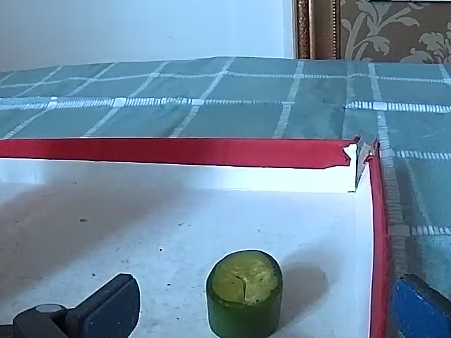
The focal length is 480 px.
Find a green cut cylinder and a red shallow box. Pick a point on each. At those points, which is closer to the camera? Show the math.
Green cut cylinder: pixel (245, 282), depth ≈ 19.1 cm
Red shallow box: pixel (52, 219), depth ≈ 29.0 cm
Comparison: 19.1 < 29.0
Closer: green cut cylinder
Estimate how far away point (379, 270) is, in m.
0.20
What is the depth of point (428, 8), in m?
0.82
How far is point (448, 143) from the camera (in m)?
0.38
